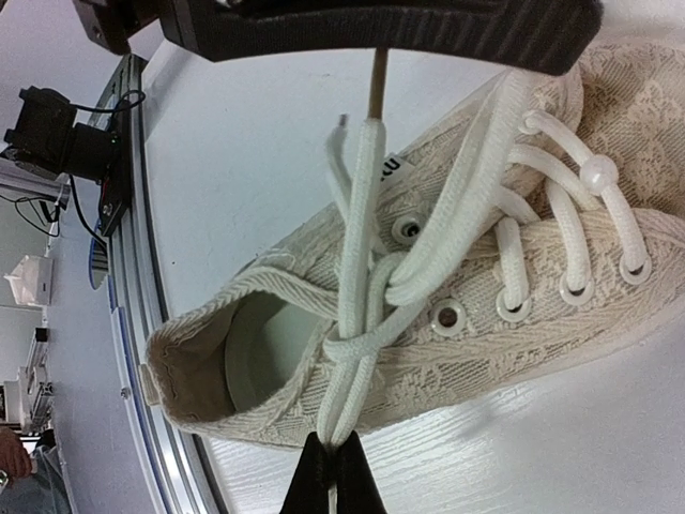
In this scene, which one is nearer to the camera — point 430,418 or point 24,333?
point 430,418

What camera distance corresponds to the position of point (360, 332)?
78mm

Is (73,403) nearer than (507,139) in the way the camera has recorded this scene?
No

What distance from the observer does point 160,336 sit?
12.1cm

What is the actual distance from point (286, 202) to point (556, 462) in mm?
187

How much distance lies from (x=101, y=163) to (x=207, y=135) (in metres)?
0.184

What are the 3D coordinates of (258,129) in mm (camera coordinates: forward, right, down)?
(241, -53, -89)

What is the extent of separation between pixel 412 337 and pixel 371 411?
23mm

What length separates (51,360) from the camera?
553mm

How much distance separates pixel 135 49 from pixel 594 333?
0.607 metres

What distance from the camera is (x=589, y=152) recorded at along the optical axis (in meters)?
0.071

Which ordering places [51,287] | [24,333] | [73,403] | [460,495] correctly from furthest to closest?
[24,333], [51,287], [73,403], [460,495]

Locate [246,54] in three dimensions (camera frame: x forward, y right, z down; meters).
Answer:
(0.069, -0.019, -0.043)

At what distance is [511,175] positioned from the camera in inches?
3.25

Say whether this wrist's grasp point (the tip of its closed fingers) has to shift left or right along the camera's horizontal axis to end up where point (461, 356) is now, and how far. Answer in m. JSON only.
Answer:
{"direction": "right", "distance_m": 0.027}

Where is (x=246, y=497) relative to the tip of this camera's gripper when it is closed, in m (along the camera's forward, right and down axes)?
(0.105, -0.059, 0.103)

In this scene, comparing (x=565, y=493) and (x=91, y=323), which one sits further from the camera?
(x=91, y=323)

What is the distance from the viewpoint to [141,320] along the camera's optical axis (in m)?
0.288

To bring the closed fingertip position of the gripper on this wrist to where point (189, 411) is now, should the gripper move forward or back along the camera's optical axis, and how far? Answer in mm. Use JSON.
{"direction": "forward", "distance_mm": 22}

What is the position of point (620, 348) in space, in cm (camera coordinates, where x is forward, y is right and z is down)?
(7.1, 7.1, 2.3)

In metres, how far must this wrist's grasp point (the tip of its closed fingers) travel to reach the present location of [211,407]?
0.064

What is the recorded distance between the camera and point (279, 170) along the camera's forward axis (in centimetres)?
21.9

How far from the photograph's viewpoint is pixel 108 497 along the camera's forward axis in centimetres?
34.1

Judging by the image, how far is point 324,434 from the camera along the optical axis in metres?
0.081

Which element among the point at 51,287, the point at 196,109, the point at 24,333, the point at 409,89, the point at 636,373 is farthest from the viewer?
the point at 24,333

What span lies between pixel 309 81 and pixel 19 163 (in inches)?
12.68

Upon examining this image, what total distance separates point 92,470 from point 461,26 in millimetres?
589
